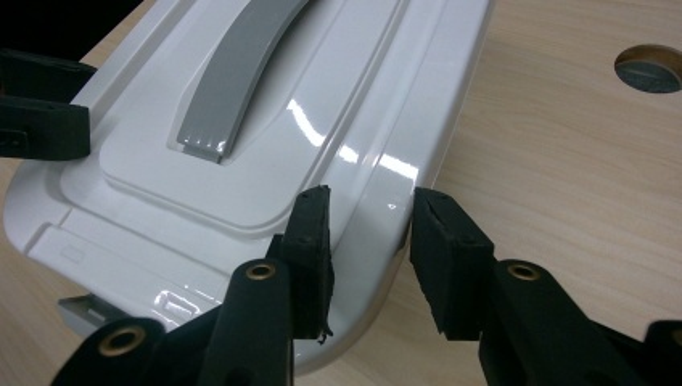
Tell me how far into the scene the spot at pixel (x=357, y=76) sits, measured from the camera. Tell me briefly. The depth of the spot at pixel (x=357, y=76) is 13.3 centimetres.
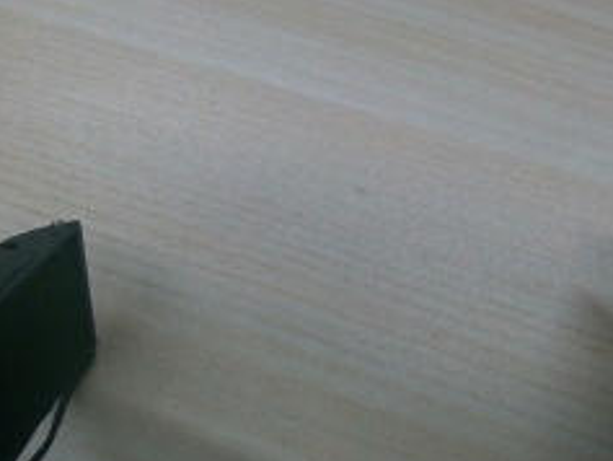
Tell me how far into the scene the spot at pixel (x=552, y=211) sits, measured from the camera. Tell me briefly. The depth of the spot at pixel (x=552, y=211) is 11.0 centimetres.
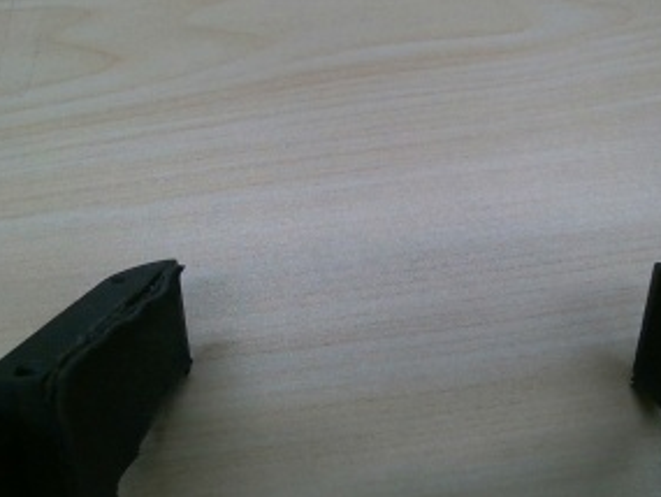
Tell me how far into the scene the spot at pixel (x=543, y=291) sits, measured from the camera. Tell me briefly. The depth of the spot at pixel (x=543, y=291) is 10.4 centimetres.
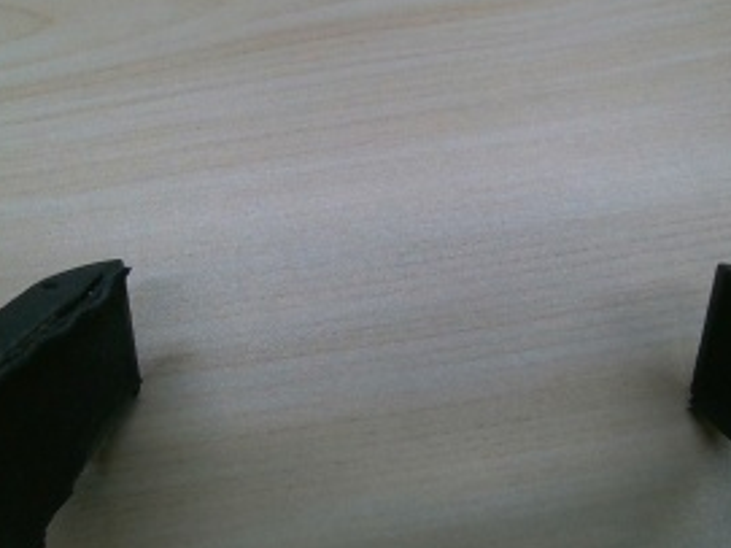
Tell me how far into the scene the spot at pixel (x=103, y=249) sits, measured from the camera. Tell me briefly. The depth of the spot at pixel (x=103, y=249) is 11.0 centimetres.
